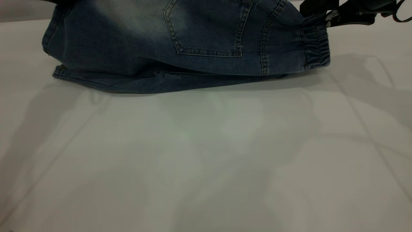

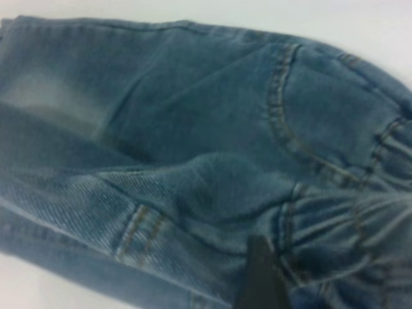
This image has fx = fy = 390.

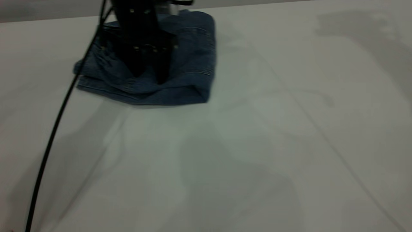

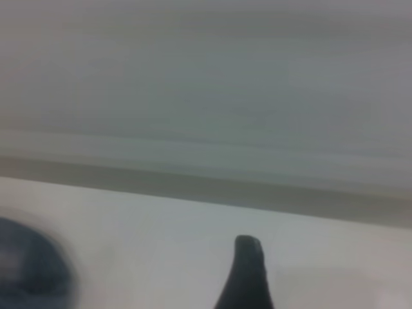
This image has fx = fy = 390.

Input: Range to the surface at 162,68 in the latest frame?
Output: Its depth is about 42.0 centimetres.
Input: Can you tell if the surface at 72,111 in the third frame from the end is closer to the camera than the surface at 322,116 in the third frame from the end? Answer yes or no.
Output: no
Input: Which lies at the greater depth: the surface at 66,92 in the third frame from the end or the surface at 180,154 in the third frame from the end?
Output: The surface at 66,92 in the third frame from the end sits farther back.
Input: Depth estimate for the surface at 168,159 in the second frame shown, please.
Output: Roughly 29.7 centimetres from the viewpoint.
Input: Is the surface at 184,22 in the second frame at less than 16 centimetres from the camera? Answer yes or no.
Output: no
